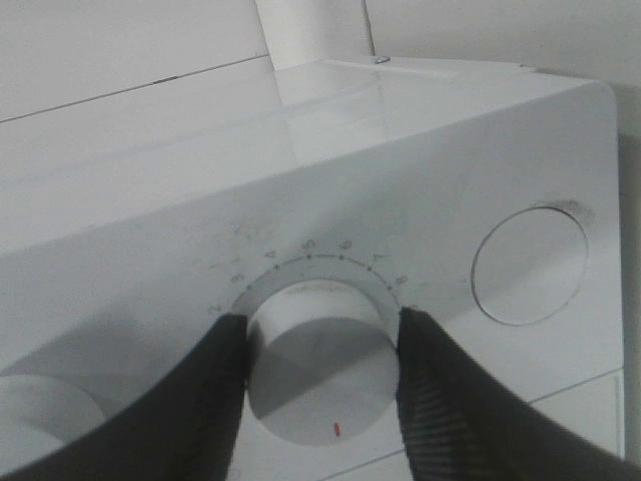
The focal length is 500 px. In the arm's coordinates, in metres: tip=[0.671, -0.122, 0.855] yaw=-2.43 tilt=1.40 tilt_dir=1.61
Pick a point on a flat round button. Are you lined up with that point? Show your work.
Flat round button: pixel (530, 265)
Going straight down, the gripper lands at: (321, 350)
Offset right in the picture ≈ -0.008 m (measured parallel to the ground, though from here the point appears right of the landing spot)
Offset up in the picture ≈ -0.010 m (measured parallel to the ground, though from here the point appears above the landing spot)
Picture right, in the arm's axes = (cos(yaw), sin(yaw)) = (cos(-2.43), sin(-2.43)) = (-0.757, -0.653)
Picture up, in the arm's axes = (-sin(yaw), cos(yaw)) = (0.653, -0.757)
Move = offset right × picture right + offset up × picture up = -0.008 × (-0.757, -0.653) + (-0.010) × (0.653, -0.757) = (0.000, 0.013) m
New position = tip + move = (0.671, -0.122) + (0.000, 0.013) = (0.671, -0.109) m
Length of the move = √(0.000² + 0.013²) = 0.013 m
Lined up (within 0.02 m)? 0.013 < 0.02, so yes
